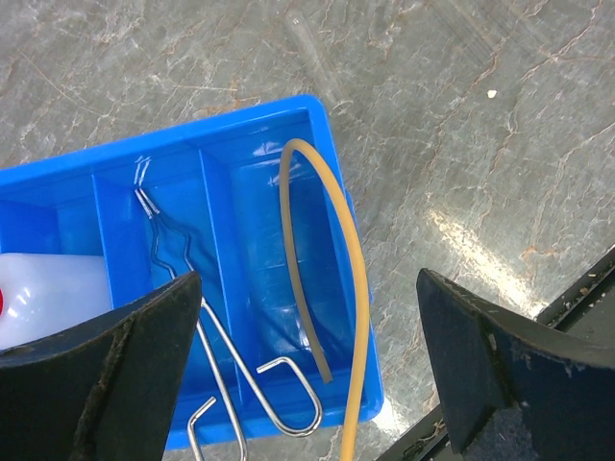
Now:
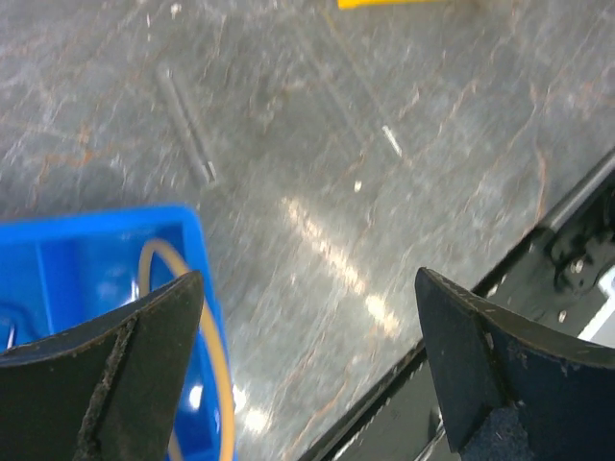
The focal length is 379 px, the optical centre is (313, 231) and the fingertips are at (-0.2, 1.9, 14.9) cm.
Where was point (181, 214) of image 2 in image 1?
[306, 102]
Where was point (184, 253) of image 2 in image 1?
[313, 141]
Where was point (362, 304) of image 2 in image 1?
[512, 220]
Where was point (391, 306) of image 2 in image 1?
[549, 221]
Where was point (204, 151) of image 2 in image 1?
[331, 82]
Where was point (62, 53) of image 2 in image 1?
[217, 27]
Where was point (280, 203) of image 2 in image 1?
[407, 121]
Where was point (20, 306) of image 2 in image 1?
[193, 228]
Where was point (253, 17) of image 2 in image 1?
out of view
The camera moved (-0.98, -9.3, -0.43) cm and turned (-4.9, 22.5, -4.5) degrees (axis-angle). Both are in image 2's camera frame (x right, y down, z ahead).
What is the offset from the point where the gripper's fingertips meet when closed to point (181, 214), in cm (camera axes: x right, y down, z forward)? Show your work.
In image 1: (306, 102)
Lens distortion: small
With the camera's turn undone = (306, 102) rotated by (4.9, -22.5, 4.5) degrees = (158, 45)
Shift in y = 45 - 214 = -169 px
Pixels from centre = 45 - 231 = -186 px
Depth = (focal length * move down - pixels from centre * move ahead) / shift = (379 * (-9.3) - (-186) * (-0.43)) / (-169) = (-3524.7 - 79.98) / (-169) = -3604.68 / (-169) = 21.3 cm
Right of the camera = (x - centre x) * depth / focal length = (181 - 313) * 21.3 / 379 = -7.4 cm
Down from the camera = (y - centre y) * depth / focal length = (214 - 231) * 21.3 / 379 = -1.0 cm
Offset = (right, down, depth) - fingertips = (-7.4, -1.0, 21.3) - (-0.2, 1.9, 14.9) = (-7.2, -2.9, 6.4) cm
Between the fingers? no
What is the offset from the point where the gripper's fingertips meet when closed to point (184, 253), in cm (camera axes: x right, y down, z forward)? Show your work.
In image 1: (313, 141)
Lens distortion: small
With the camera's turn undone = (313, 141) rotated by (4.9, -22.5, 4.5) degrees = (164, 91)
Shift in y = 91 - 253 = -162 px
Pixels from centre = 91 - 231 = -140 px
Depth = (focal length * move down - pixels from centre * move ahead) / shift = (379 * (-9.3) - (-140) * (-0.43)) / (-162) = (-3524.7 - 60.2) / (-162) = -3584.9 / (-162) = 22.1 cm
Right of the camera = (x - centre x) * depth / focal length = (184 - 313) * 22.1 / 379 = -7.5 cm
Down from the camera = (y - centre y) * depth / focal length = (253 - 231) * 22.1 / 379 = 1.3 cm
Offset = (right, down, depth) - fingertips = (-7.5, 1.3, 22.1) - (-0.2, 1.9, 14.9) = (-7.3, -0.6, 7.2) cm
Between the fingers? no
